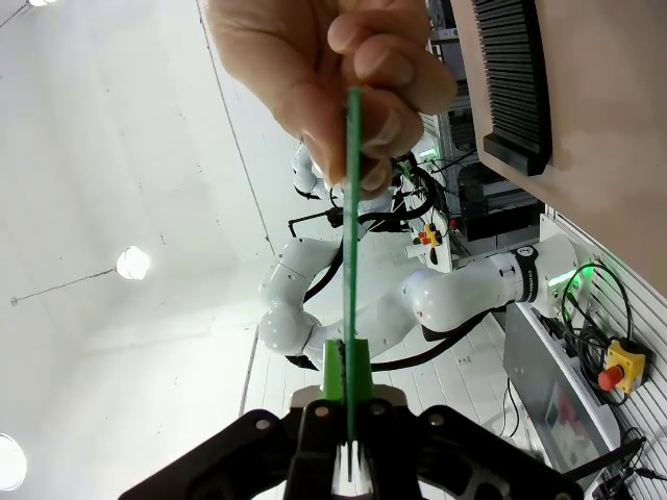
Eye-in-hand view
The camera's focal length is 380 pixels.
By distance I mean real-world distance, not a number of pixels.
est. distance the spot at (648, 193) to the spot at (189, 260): 5.66 m
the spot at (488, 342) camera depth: 3.17 m
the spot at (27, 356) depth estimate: 3.46 m
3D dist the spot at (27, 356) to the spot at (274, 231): 3.88 m
